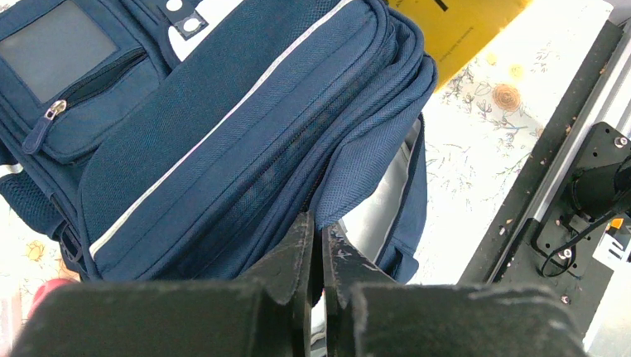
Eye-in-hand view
Input: In terms of distance to the camera, which is greater: the spot at (55, 45) or the spot at (590, 206)?
Output: The spot at (590, 206)
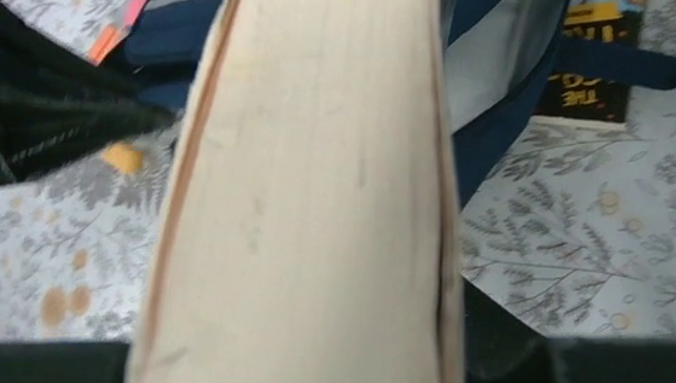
Input: In terms of distance to the camera, which is greater: the spot at (121, 306) or the spot at (535, 231)?
Output: The spot at (121, 306)
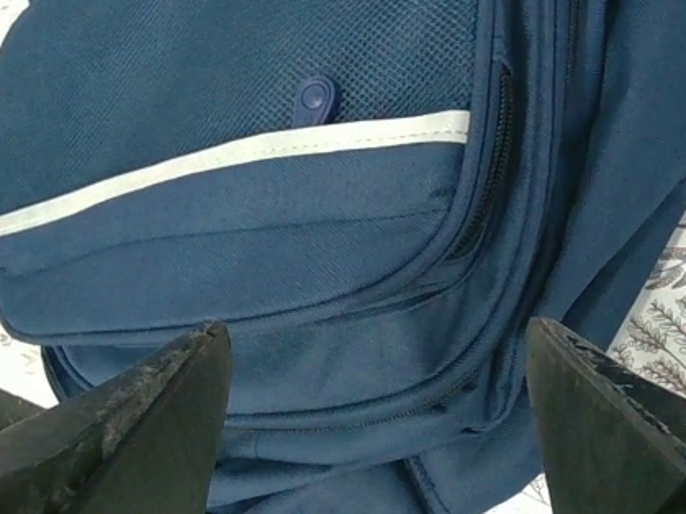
Input: In terms of distance to the camera, which is greater: the spot at (531, 305) or the spot at (40, 164)?
Output: The spot at (40, 164)
